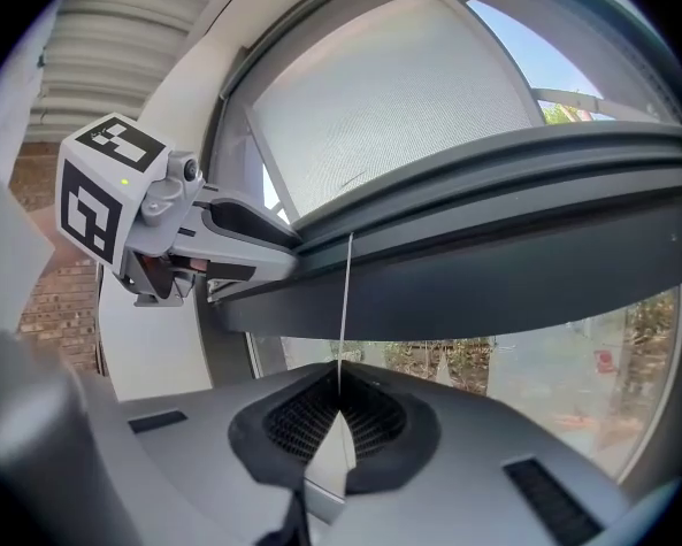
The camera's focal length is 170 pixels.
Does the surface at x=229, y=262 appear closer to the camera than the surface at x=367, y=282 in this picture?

yes

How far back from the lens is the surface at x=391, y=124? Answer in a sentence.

It's about 36.5 cm away.

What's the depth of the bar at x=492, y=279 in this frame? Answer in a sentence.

That's 8.8 cm.

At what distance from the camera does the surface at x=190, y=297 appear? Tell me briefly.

36.8 cm, roughly.

